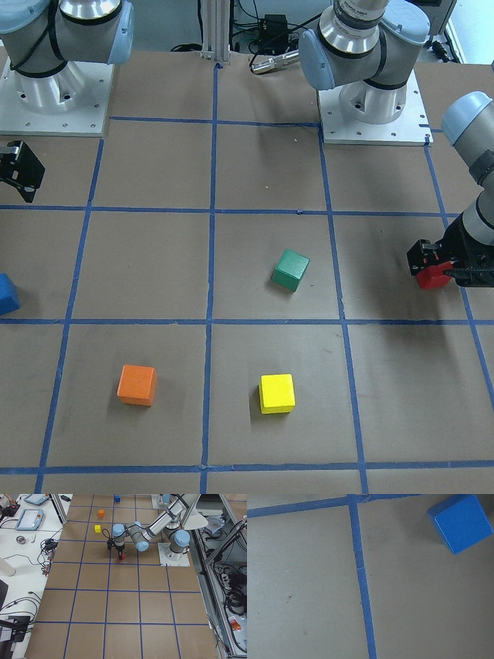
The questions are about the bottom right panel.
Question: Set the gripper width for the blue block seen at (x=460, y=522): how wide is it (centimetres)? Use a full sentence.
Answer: The blue block seen at (x=460, y=522) is roughly 5 cm across.

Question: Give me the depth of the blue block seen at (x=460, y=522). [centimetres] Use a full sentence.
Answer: From the lens, the blue block seen at (x=460, y=522) is about 37 cm away.

